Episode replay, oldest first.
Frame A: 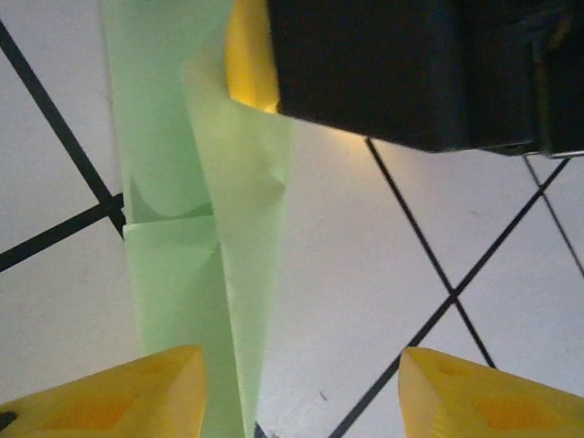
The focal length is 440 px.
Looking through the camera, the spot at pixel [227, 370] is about 13.0 cm away.
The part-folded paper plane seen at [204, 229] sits 13.4 cm from the camera.
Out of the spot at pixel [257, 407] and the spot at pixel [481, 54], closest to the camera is the spot at pixel [481, 54].
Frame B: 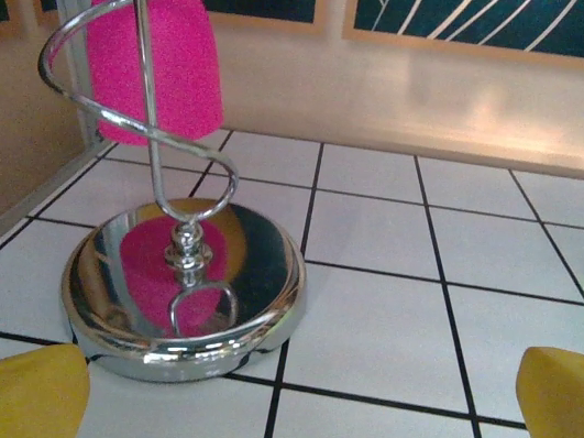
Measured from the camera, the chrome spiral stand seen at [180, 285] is 25.1 cm away.
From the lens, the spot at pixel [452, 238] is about 34.6 cm away.
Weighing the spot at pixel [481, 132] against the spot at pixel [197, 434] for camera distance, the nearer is the spot at pixel [197, 434].
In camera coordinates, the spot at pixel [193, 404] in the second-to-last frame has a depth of 8.5 cm.
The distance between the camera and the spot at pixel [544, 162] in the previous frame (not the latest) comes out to 24.7 cm.
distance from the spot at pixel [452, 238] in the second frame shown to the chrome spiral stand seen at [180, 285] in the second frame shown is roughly 21.5 cm
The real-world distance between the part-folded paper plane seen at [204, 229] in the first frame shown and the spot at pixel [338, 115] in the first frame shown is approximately 6.8 cm.
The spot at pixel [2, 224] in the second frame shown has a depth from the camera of 31.7 cm.
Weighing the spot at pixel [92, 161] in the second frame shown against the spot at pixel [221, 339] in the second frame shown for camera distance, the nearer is the spot at pixel [221, 339] in the second frame shown.
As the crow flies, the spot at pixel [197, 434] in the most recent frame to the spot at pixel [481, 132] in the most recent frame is 41.9 cm.
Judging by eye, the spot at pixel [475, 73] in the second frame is 44.4 cm from the camera.
